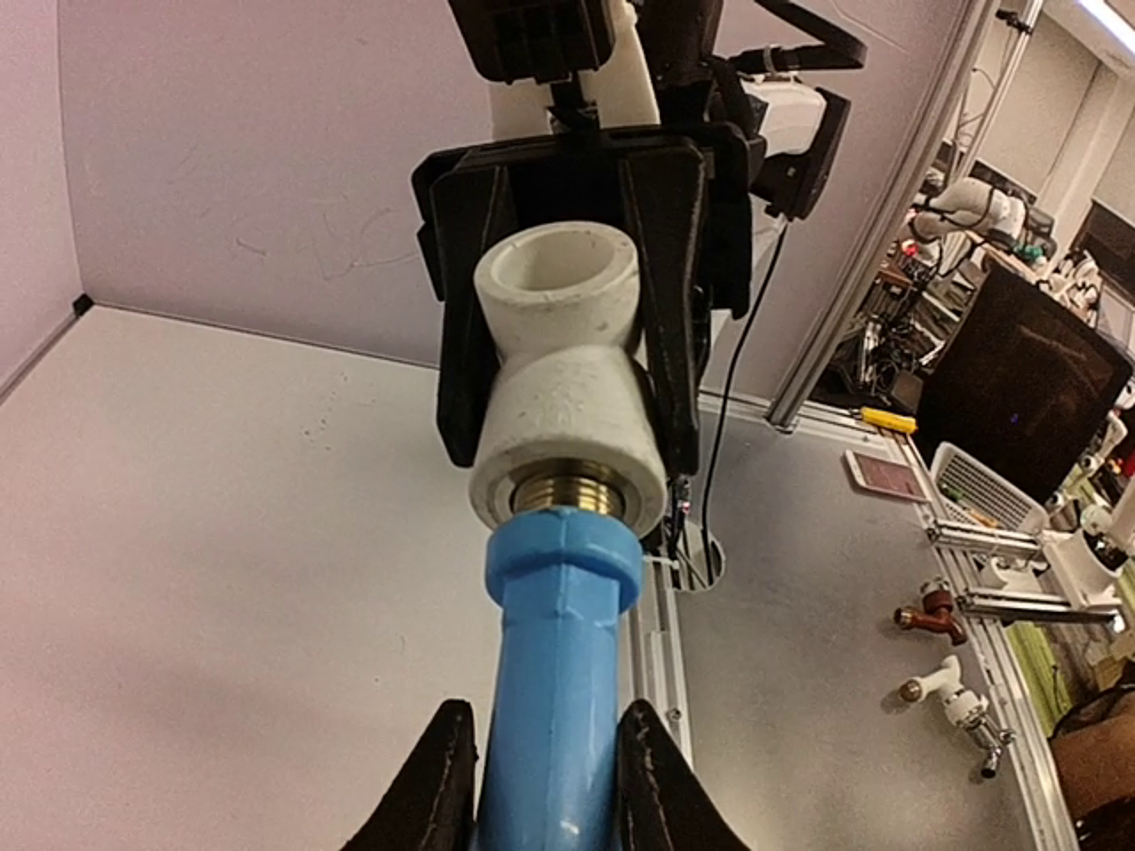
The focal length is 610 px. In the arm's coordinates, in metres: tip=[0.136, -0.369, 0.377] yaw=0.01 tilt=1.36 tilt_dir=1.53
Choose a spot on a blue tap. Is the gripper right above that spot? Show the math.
Blue tap: at (564, 701)
Spot straight below the gripper: (554, 720)
Offset right in the picture ≈ -0.003 m
Offset up in the picture ≈ -0.005 m (as if seen from straight overhead; perspective puts the point's pixel above the landing spot)
Picture right, in the arm's axes = (cos(yaw), sin(yaw)) = (cos(0.01), sin(0.01)) = (1.000, 0.010)
Picture up, in the arm's axes = (-sin(yaw), cos(yaw)) = (-0.010, 1.000)
Move = offset right * picture right + offset up * picture up = -0.003 * (1.000, 0.010) + (-0.005) * (-0.010, 1.000) = (-0.003, -0.005) m
Goal = tip + move = (0.136, -0.369) + (-0.003, -0.005) = (0.133, -0.374) m
Distance to move = sqrt((-0.003)^2 + (-0.005)^2) = 0.006 m
Lined up (within 0.02 m)? 0.006 < 0.02, so yes
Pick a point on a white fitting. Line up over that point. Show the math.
White fitting: at (559, 408)
Spot straight below the gripper: (554, 720)
Offset right in the picture ≈ -0.007 m
Offset up in the picture ≈ 0.041 m
Picture right, in the arm's axes = (cos(yaw), sin(yaw)) = (cos(0.01), sin(0.01)) = (1.000, 0.010)
Picture up, in the arm's axes = (-sin(yaw), cos(yaw)) = (-0.010, 1.000)
Move = offset right * picture right + offset up * picture up = -0.007 * (1.000, 0.010) + 0.041 * (-0.010, 1.000) = (-0.007, 0.041) m
Goal = tip + move = (0.136, -0.369) + (-0.007, 0.041) = (0.129, -0.328) m
Distance to move = sqrt((-0.007)^2 + 0.041^2) = 0.042 m
Lined up already (within 0.02 m)? 0.042 >= 0.02, so no
